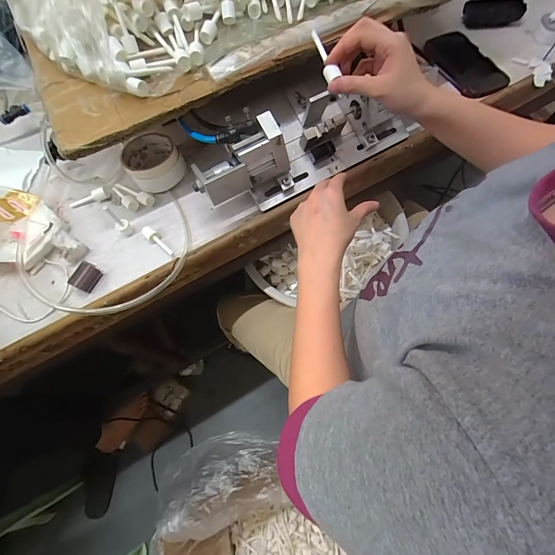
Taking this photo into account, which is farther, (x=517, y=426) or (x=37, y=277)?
(x=37, y=277)

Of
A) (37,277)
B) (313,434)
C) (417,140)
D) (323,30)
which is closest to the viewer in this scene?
(313,434)

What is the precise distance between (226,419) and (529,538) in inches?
41.33

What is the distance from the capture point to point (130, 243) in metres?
0.471

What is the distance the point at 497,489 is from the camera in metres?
0.100

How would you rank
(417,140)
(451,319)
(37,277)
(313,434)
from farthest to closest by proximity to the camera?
1. (417,140)
2. (37,277)
3. (313,434)
4. (451,319)

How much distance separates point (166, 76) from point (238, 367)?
36.47 inches

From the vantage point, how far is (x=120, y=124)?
0.385 meters

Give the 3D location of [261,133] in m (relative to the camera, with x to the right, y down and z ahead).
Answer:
(-0.021, -0.197, 0.416)

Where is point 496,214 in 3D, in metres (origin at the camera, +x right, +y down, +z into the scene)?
(0.168, -0.048, 0.233)

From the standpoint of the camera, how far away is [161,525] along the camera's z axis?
55.2 centimetres

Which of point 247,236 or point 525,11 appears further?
point 525,11

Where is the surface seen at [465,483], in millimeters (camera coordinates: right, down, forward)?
(68, 74, 109)

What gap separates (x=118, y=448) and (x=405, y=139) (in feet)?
3.727

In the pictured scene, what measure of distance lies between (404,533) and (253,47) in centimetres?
50.0

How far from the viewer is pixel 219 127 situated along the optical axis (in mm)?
442

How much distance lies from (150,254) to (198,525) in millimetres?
481

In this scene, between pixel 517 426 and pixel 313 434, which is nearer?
pixel 517 426

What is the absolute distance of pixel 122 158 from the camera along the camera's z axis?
493 mm

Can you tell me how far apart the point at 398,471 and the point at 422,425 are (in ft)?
0.078

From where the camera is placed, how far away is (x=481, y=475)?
0.104 meters

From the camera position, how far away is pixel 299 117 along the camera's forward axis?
0.484 meters

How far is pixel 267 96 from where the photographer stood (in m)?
0.498
